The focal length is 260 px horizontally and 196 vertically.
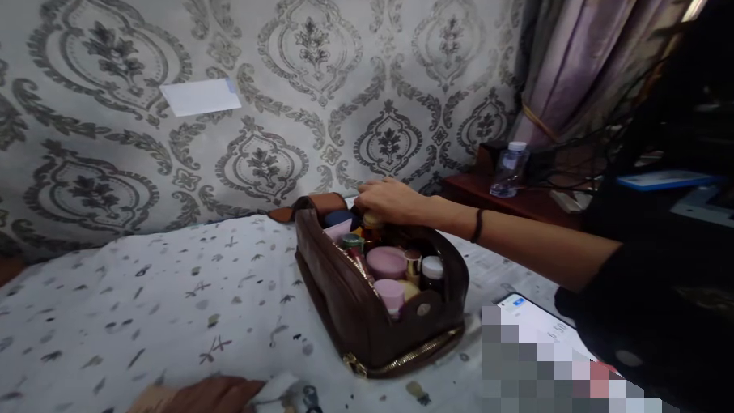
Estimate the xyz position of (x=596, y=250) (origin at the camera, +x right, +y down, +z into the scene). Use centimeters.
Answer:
(16.6, 3.9, 21.7)

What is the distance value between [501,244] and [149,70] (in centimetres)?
63.7

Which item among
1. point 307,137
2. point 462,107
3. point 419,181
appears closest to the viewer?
point 307,137

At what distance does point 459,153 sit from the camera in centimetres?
85.5

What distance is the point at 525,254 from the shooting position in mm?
252

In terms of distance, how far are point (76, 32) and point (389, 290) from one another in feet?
2.18

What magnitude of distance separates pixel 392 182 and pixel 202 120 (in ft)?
1.41

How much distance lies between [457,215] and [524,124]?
30.48 inches

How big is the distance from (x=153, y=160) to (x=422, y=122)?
26.48 inches

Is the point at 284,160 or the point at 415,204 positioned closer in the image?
the point at 415,204

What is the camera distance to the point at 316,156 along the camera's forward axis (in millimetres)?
629

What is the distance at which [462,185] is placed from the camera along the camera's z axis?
795mm

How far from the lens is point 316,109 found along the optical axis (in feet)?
1.79

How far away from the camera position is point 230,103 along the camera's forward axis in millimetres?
464

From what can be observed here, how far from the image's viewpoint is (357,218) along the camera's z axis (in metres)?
0.46

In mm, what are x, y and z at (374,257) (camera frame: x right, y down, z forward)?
(8, 91, 375)

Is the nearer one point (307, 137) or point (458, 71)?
point (307, 137)

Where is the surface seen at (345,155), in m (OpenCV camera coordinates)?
(-0.059, -0.184, 0.663)

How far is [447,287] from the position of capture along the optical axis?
32.4 centimetres

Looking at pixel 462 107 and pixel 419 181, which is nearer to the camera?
pixel 462 107

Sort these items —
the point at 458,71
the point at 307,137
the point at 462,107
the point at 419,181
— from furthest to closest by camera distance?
the point at 419,181, the point at 462,107, the point at 458,71, the point at 307,137

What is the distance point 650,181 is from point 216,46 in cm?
79.1

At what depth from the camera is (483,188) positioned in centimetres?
73.1
